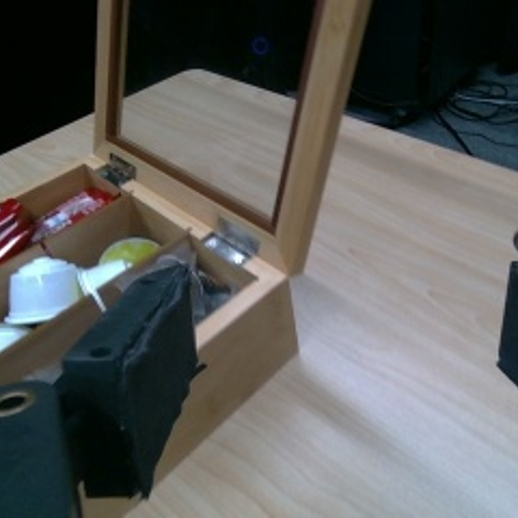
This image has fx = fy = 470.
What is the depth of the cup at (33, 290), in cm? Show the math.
Physical size ≈ 4.0 cm
Opposite edges: (9, 290), (78, 290)
Size in pixels = 78 - 9 = 69 px
Distance = focal length · physical size / size in pixels = 470 · 4.0 / 69 = 27.2 cm
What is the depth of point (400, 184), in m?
0.452
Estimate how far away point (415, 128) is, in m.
1.798
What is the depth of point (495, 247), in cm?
38.2
